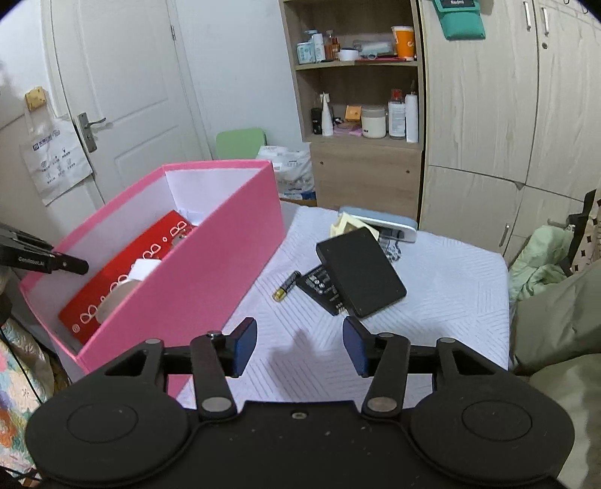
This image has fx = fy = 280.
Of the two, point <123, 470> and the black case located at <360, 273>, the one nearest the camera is point <123, 470>.
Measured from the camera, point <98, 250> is 11.6 in away.
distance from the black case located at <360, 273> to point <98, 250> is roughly 12.6 in
